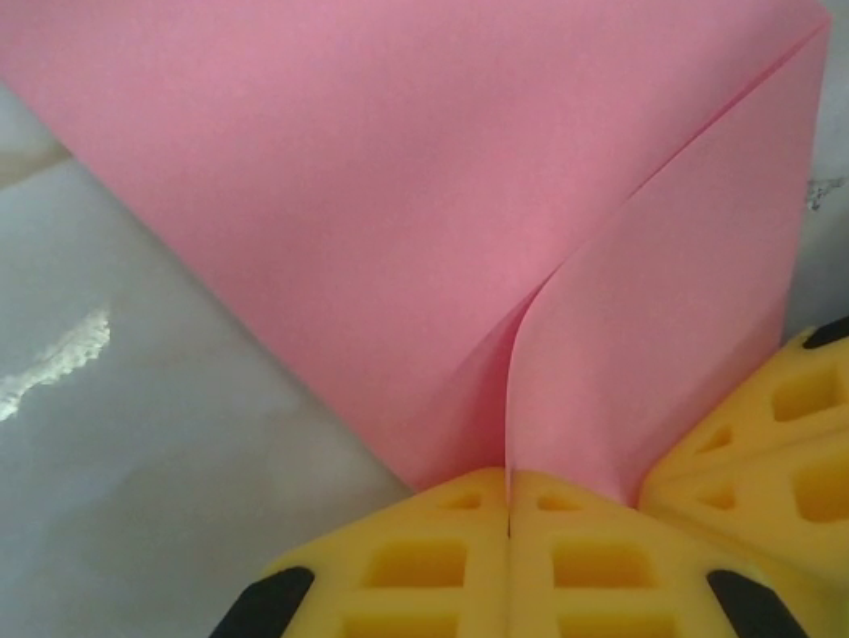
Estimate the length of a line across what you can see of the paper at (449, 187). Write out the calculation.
Physical size ≈ 10.1 cm
Edges: (110, 187), (802, 187)
Size in the image = 802 - 110 = 692 px
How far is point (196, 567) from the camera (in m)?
0.081
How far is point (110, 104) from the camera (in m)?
0.070
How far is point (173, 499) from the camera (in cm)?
7.9
